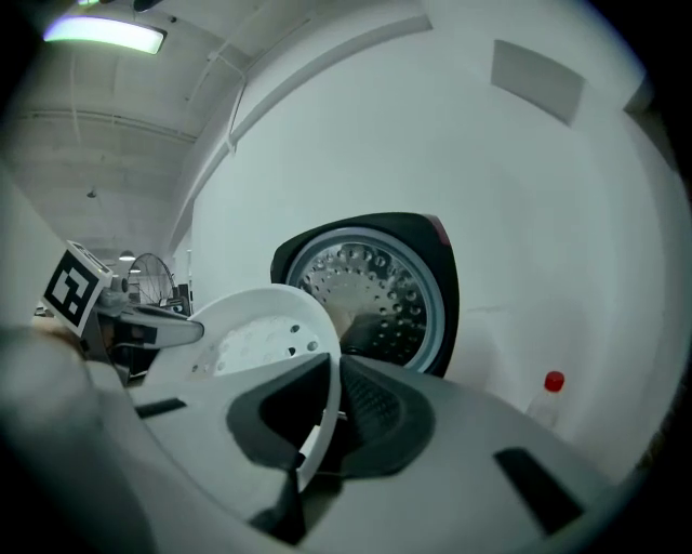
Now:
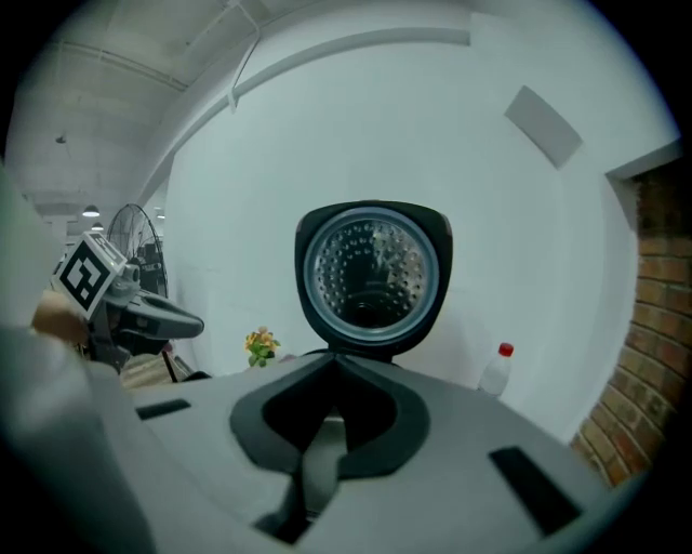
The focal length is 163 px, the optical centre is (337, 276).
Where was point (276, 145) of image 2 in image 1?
[273, 182]
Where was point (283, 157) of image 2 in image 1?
[280, 192]
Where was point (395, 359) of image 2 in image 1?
hidden
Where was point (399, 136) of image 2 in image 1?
[385, 143]
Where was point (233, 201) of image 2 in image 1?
[243, 240]
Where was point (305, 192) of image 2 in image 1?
[302, 222]
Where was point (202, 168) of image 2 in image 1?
[218, 212]
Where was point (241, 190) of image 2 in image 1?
[249, 229]
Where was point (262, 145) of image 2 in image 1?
[262, 184]
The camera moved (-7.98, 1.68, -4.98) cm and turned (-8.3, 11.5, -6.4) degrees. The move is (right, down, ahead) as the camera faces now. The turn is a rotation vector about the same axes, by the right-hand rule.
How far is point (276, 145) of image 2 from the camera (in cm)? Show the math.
In image 1: (273, 182)
Lens distortion: too large to triangulate
Depth ~ 51.3 cm
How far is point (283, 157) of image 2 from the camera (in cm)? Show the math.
In image 1: (280, 192)
Lens distortion: too large to triangulate
Depth ~ 50.8 cm
